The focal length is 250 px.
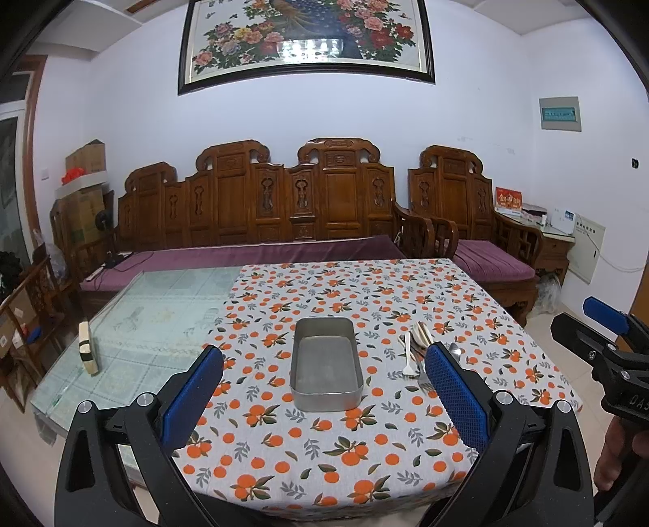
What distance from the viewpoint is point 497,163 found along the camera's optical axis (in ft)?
4.713

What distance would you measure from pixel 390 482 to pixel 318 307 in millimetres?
482

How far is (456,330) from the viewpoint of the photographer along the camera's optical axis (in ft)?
1.829

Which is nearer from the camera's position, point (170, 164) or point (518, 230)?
point (518, 230)

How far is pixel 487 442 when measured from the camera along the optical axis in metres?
0.052

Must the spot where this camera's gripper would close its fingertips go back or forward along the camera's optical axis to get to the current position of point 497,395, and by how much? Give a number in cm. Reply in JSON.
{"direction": "back", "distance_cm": 6.6}

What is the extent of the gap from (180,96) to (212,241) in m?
1.146

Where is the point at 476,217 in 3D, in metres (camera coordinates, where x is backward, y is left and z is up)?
(-1.528, -1.097, 0.425)

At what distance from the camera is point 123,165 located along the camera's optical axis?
4.531ft

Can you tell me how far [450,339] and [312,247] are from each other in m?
1.008

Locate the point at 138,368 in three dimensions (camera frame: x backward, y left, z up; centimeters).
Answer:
(-44.2, 44.1, -22.1)

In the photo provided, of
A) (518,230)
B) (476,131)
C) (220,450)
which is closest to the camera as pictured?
(220,450)

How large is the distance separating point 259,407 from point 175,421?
378 millimetres

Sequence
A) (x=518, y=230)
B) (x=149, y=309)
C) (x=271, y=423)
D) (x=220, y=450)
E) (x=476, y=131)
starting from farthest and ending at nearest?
(x=476, y=131), (x=518, y=230), (x=149, y=309), (x=271, y=423), (x=220, y=450)

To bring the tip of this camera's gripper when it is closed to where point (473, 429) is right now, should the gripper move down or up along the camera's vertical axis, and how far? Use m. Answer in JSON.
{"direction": "down", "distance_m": 0.017}

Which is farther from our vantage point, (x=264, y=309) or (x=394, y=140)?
(x=394, y=140)

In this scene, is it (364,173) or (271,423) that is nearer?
(271,423)

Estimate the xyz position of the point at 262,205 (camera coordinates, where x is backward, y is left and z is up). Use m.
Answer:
(-1.512, 0.393, 0.446)

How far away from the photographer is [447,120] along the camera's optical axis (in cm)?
135.2

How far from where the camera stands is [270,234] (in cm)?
154.3

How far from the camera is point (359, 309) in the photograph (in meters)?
0.668

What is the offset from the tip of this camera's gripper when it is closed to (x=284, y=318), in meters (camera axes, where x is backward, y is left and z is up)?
(-0.502, 0.102, -0.076)

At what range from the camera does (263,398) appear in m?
0.408

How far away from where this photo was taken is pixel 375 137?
4.683ft

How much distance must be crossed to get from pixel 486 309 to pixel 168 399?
2.541ft

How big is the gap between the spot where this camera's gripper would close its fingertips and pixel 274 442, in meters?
0.310

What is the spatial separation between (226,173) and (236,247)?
0.506 metres
